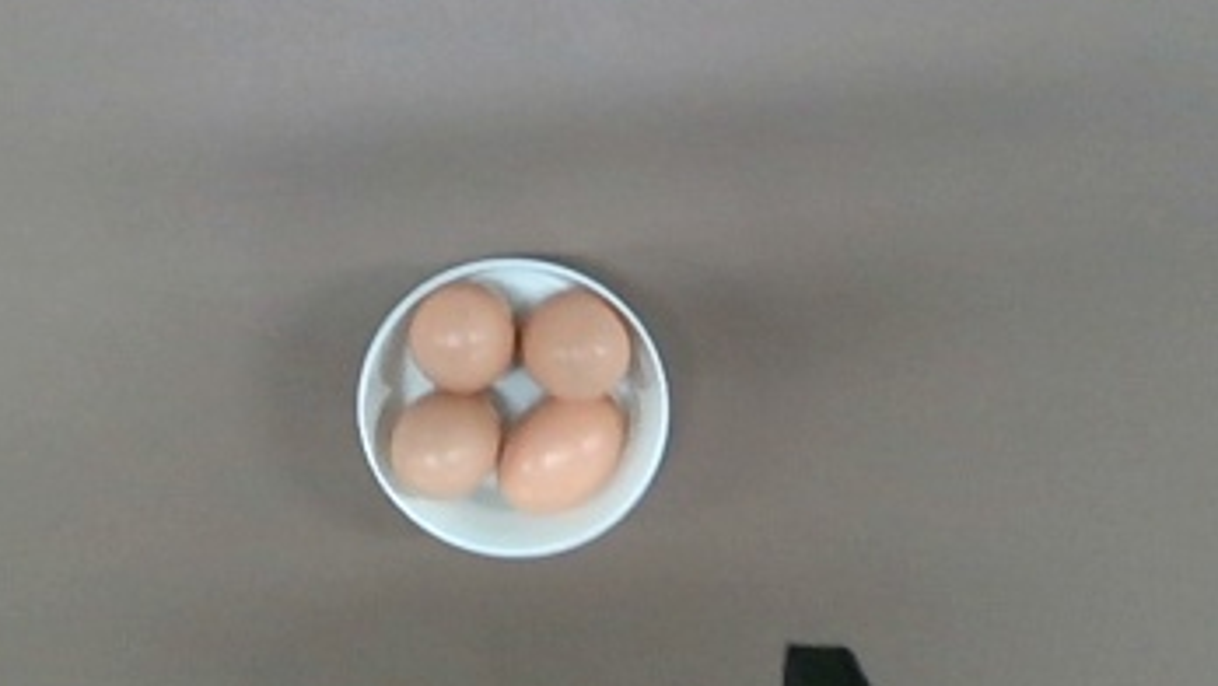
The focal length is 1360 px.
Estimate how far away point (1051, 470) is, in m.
0.562
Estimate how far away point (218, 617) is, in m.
0.587
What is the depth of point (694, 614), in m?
0.579
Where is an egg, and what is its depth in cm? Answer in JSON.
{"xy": [565, 449], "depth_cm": 51.3}
